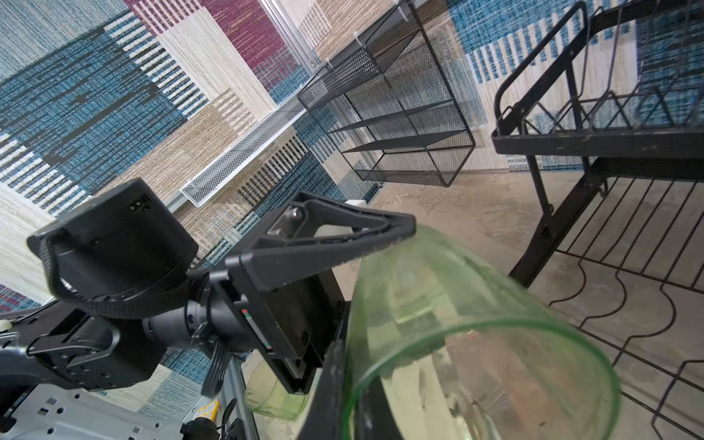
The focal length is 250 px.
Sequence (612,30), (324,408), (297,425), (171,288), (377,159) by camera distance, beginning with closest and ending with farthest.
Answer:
(324,408) < (171,288) < (612,30) < (297,425) < (377,159)

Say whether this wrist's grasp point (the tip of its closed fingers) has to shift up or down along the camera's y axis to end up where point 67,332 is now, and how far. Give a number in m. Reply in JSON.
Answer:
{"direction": "down", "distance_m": 0.026}

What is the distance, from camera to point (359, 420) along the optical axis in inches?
2.49

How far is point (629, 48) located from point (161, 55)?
0.864 metres

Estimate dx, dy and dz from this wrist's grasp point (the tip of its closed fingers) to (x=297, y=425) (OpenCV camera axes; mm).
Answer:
(-93, 304, 358)

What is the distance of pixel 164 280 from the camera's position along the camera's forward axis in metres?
0.155

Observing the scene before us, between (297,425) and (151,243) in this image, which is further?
(297,425)

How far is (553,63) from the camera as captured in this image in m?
0.263

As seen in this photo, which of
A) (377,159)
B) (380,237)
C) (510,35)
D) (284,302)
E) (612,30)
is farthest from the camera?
(377,159)

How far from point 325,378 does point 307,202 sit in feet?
0.312

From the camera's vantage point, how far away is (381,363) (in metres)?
0.071

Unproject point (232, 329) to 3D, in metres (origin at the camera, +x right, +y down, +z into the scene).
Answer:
(-0.073, 0.065, 0.156)

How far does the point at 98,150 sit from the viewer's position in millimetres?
537

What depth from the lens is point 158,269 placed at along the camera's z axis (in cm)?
15.3

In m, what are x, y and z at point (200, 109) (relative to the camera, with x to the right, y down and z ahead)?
(-0.376, -0.259, 0.629)

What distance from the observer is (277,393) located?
0.425 meters

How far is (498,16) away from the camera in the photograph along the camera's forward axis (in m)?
0.401

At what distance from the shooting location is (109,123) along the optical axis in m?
0.541

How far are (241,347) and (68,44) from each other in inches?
28.36

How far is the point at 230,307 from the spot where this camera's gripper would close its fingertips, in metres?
0.078

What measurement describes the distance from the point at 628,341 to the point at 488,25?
0.459 metres

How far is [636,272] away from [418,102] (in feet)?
1.604

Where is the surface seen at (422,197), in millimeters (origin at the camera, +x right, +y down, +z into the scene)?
(207, -55, 689)

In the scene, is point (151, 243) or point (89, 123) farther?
point (89, 123)

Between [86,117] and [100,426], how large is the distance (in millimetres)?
544

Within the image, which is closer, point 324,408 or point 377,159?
point 324,408

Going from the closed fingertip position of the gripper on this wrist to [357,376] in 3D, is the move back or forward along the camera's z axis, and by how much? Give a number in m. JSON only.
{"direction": "back", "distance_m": 0.023}
